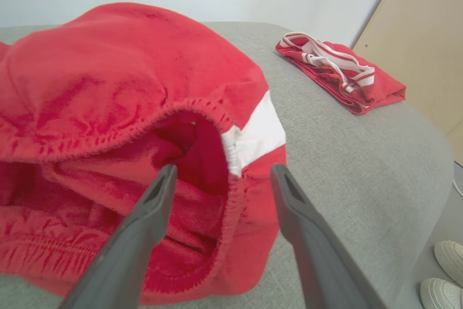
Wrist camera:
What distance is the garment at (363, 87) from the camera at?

0.301 metres

